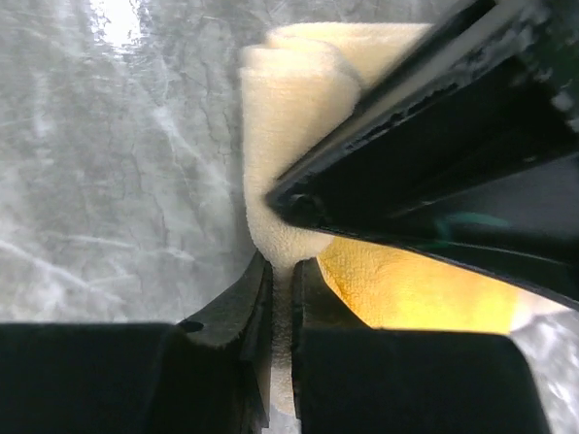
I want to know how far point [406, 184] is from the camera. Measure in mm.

About 95 millimetres.

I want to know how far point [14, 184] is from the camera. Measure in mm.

About 133 millimetres.

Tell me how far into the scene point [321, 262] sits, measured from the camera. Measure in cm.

About 14.7 centimetres.

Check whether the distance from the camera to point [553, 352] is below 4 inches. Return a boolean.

False

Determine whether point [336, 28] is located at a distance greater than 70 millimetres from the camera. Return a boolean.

True

